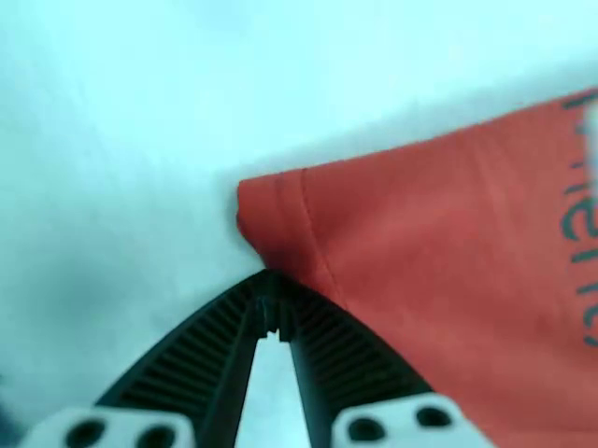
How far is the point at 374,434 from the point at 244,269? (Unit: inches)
3 inches
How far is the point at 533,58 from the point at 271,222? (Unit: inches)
3 inches
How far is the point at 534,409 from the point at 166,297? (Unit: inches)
5 inches
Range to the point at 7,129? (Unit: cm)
12 centimetres
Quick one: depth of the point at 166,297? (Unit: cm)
14 centimetres
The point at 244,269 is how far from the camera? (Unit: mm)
132 millimetres
